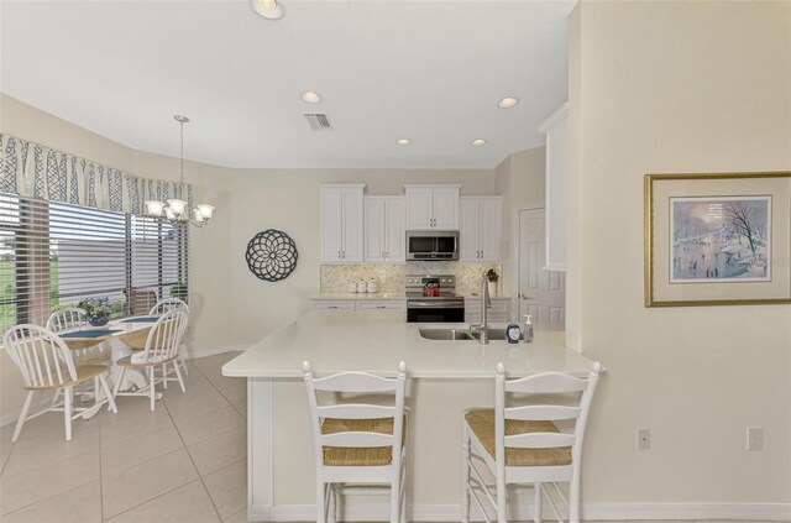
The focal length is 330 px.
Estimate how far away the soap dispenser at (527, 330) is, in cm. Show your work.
Endpoints: (527, 314), (528, 343)
Actual span: about 17.8 cm
Span in pixels = sqrt((528 - 527)^2 + (343 - 314)^2) = 29 px
Depth = focal length * actual span / span in pixels = 330 * 17.8 / 29 = 202.6 cm
